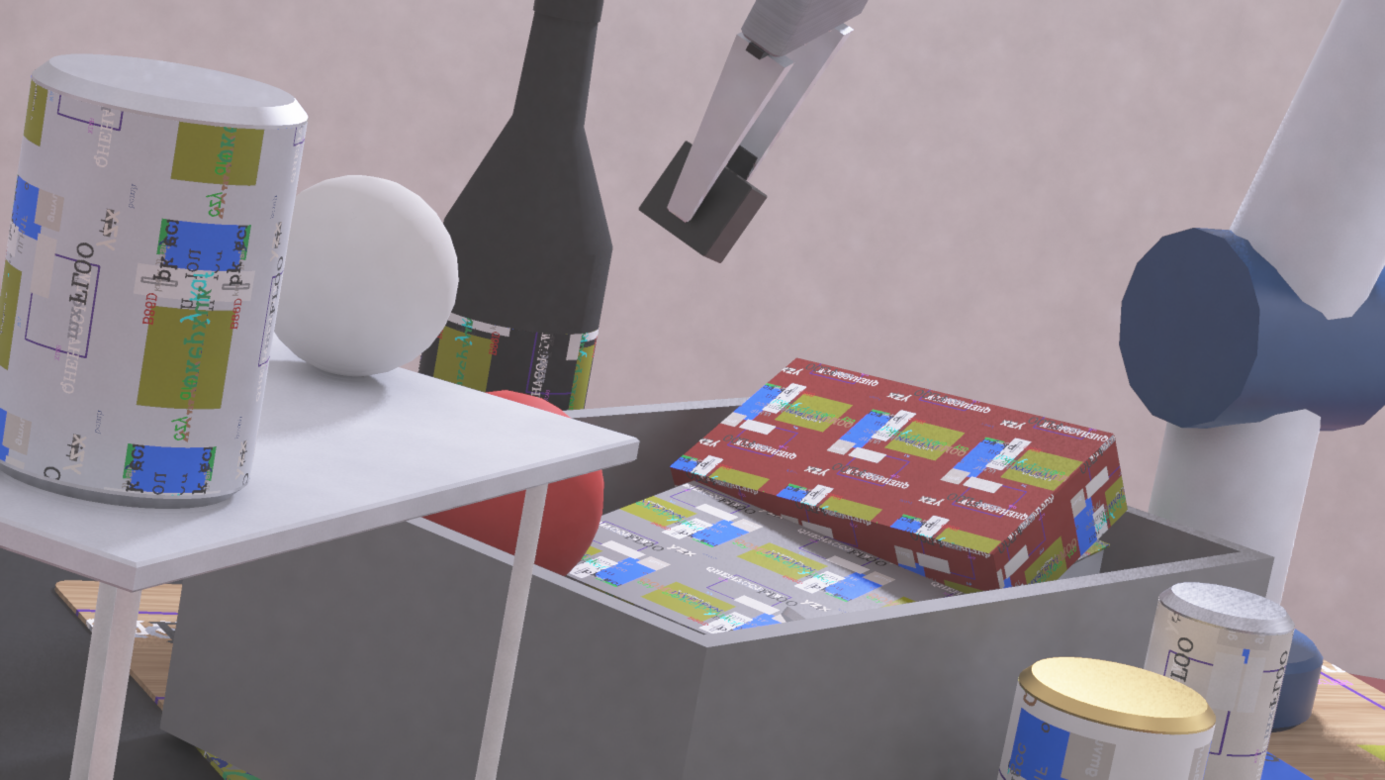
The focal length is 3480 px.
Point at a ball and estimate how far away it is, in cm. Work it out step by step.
Pixel: (364, 276)
Edges: (355, 375), (386, 179)
Size in pixels = √((386 - 355)² + (375 - 179)²) = 198 px
Actual size ≈ 6.3 cm
Depth = focal length · actual size / size in pixels = 3480 · 6.3 / 198 = 110.7 cm
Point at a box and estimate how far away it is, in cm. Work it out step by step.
Pixel: (916, 475)
Edges: (707, 434), (1106, 529)
Size in pixels = √((1106 - 707)² + (529 - 434)²) = 410 px
Actual size ≈ 18.2 cm
Depth = focal length · actual size / size in pixels = 3480 · 18.2 / 410 = 154.5 cm
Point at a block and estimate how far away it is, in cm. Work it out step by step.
Pixel: (712, 213)
Edges: (677, 238), (727, 167)
Size in pixels = √((727 - 677)² + (238 - 167)²) = 87 px
Actual size ≈ 5.0 cm
Depth = focal length · actual size / size in pixels = 3480 · 5.0 / 87 = 200.0 cm
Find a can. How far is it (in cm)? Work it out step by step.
Pixel: (143, 278)
Edges: (111, 504), (174, 63)
Size in pixels = √((174 - 111)² + (504 - 63)²) = 445 px
Actual size ≈ 12.3 cm
Depth = focal length · actual size / size in pixels = 3480 · 12.3 / 445 = 96.2 cm
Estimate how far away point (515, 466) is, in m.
1.05
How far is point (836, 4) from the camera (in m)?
1.95
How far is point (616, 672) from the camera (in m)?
1.22
